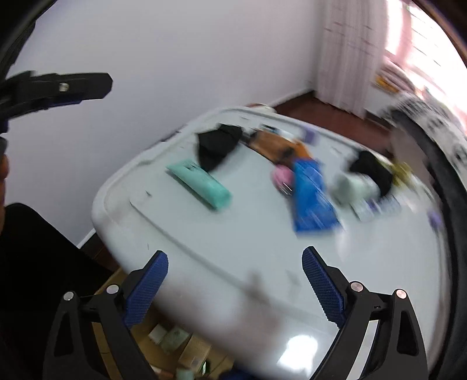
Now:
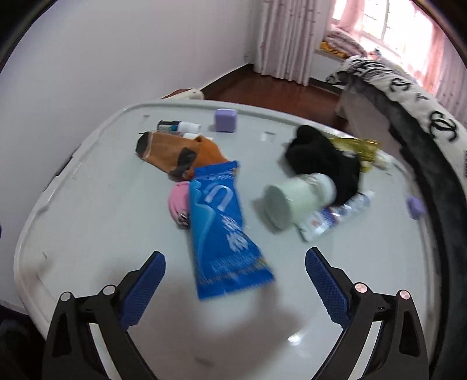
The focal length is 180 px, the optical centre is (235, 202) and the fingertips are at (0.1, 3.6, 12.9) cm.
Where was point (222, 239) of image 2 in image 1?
[314, 198]
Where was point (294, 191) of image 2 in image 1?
[355, 182]
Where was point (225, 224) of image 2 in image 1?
[317, 190]
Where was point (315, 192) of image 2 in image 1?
[366, 186]
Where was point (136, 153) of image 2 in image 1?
[242, 142]
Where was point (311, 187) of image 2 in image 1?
[364, 182]
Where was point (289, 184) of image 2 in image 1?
[352, 177]
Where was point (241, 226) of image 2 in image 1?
[324, 194]
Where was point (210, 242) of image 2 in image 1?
[307, 198]
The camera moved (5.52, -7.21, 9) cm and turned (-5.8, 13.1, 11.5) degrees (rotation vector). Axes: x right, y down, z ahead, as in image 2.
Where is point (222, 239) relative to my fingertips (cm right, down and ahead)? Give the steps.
In image 1: (314, 198)
Lens distortion: small
With the camera's turn undone = (314, 198) rotated by (5.8, -13.1, -11.5) degrees = (266, 170)
Disparity in y = 170 - 239 = -69 px
Pixels from centre = 170 - 202 = -32 px
Depth = (focal length * move down - pixels from centre * move ahead) / disparity = (180 * (-7.21) - (-32) * 9) / (-69) = (-1297.8 - (-288)) / (-69) = -1009.8 / (-69) = 14.6 cm
Right of the camera = (x - centre x) * depth / focal length = (222 - 235) * 14.6 / 180 = -1.1 cm
Down from the camera = (y - centre y) * depth / focal length = (239 - 202) * 14.6 / 180 = 3.0 cm
Offset = (right, down, depth) - fingertips = (-1.1, 3.0, 14.6) - (0.1, 3.6, 12.9) = (-1.2, -0.6, 1.7) cm
Between the fingers? no
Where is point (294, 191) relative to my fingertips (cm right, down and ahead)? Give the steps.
In image 1: (355, 182)
Lens distortion: too large to triangulate
Estimated depth ≈ 15.2 cm
Right of the camera ≈ 5.2 cm
Down from the camera ≈ -1.0 cm
Offset = (right, down, depth) - fingertips = (5.2, -1.0, 15.2) - (0.1, 3.6, 12.9) = (5.1, -4.6, 2.3) cm
Between the fingers? no
